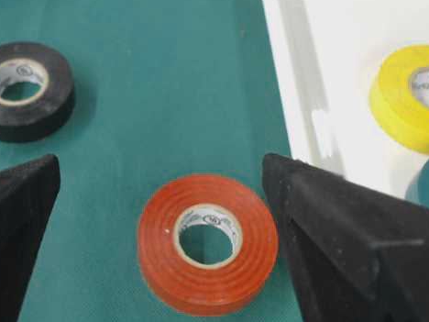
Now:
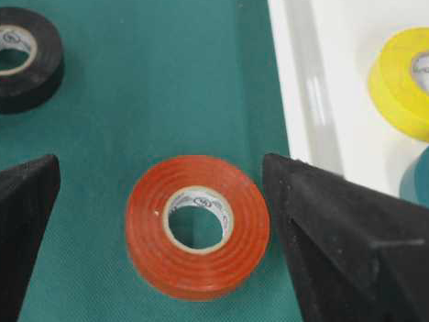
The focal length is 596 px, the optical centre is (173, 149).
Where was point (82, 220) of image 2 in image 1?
[95, 241]
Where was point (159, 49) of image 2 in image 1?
[165, 76]
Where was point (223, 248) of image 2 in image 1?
[232, 262]
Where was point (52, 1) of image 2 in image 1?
[62, 35]
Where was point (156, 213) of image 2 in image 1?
[166, 231]
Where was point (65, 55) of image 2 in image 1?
[75, 85]
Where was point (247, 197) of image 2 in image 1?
[255, 213]
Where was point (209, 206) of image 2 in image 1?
[218, 224]
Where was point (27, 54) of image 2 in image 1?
[39, 85]
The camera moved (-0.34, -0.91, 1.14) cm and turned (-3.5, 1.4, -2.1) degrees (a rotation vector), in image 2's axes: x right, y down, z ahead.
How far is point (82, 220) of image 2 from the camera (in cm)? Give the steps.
Match in image 1: (95, 241)
Lens distortion: small
Without the rotation = (95, 241) rotated by (3.5, -1.4, 2.1) degrees = (78, 201)
Parallax in y = 201 - 220 = -19 px
Pixels from centre = 201 - 149 = 52 px
Depth = (focal length * move down - pixels from centre * move ahead) / parallax = (596 * (-0.91) - 52 * 1.14) / (-19) = (-542.36 - 59.28) / (-19) = -601.64 / (-19) = 31.7 cm
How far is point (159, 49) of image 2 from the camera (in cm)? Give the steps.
Match in image 1: (165, 76)
Lens distortion: small
Without the rotation = (165, 76) rotated by (3.5, -1.4, 2.1) degrees = (154, 38)
Parallax in y = 38 - 49 = -11 px
Pixels from centre = 38 - 149 = -111 px
Depth = (focal length * move down - pixels from centre * move ahead) / parallax = (596 * (-0.91) - (-111) * 1.14) / (-11) = (-542.36 - (-126.54)) / (-11) = -415.82 / (-11) = 37.8 cm
